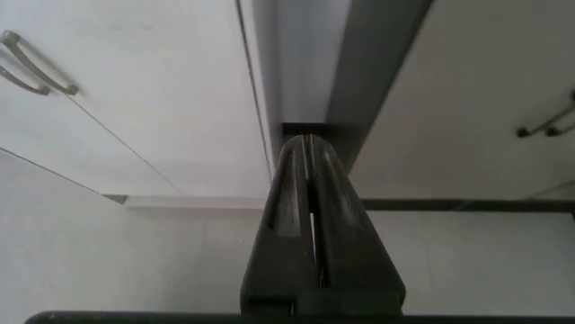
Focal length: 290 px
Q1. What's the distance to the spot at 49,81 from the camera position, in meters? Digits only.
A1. 0.398

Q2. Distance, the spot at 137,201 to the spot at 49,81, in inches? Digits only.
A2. 29.6

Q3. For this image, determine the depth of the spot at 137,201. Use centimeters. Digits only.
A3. 107.1

